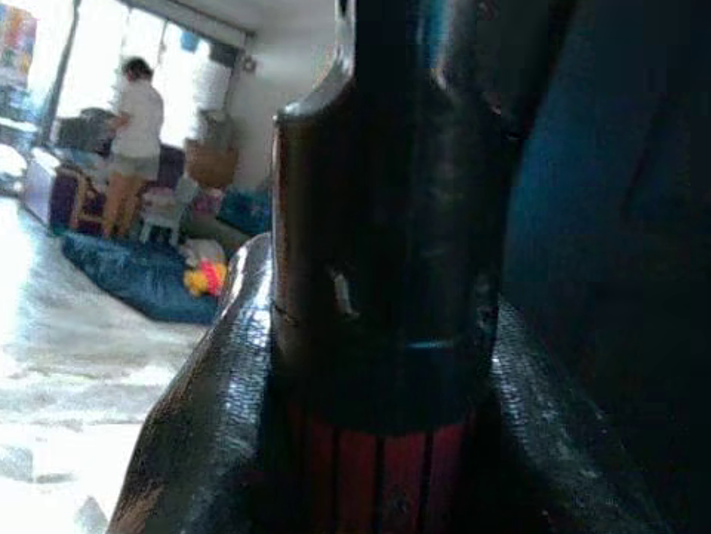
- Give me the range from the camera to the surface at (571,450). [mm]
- 58 millimetres.
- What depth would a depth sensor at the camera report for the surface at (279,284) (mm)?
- 61 millimetres.
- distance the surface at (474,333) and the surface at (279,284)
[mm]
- 20 millimetres.
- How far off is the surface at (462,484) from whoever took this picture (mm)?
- 62 millimetres.
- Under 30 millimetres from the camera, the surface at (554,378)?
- No.
